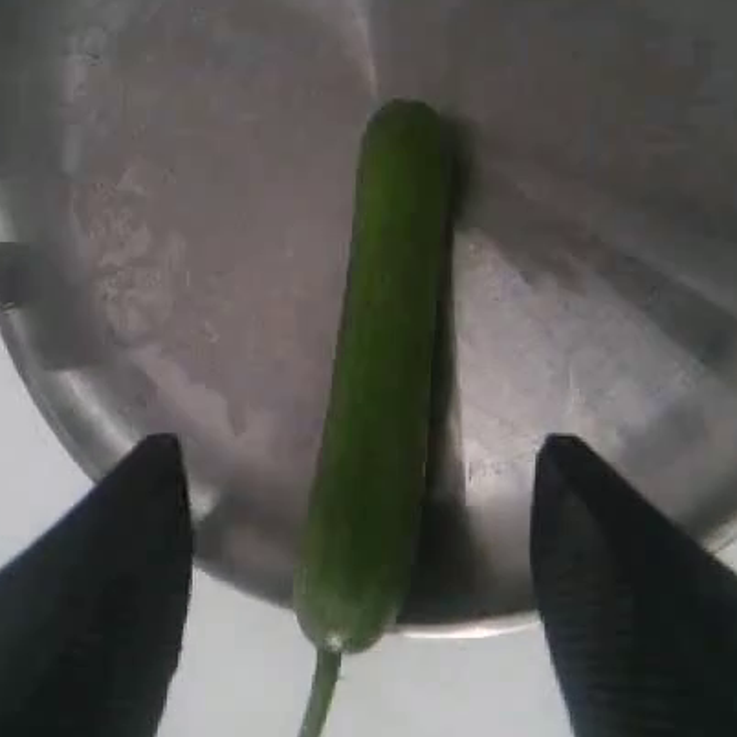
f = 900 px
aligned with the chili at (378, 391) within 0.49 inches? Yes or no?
no

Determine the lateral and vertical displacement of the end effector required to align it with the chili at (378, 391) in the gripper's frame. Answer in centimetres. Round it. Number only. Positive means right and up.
[1, -3]

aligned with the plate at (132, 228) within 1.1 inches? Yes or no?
no

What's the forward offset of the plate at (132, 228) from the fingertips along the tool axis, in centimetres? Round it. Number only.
15

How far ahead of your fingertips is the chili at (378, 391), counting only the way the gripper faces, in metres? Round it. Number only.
0.08

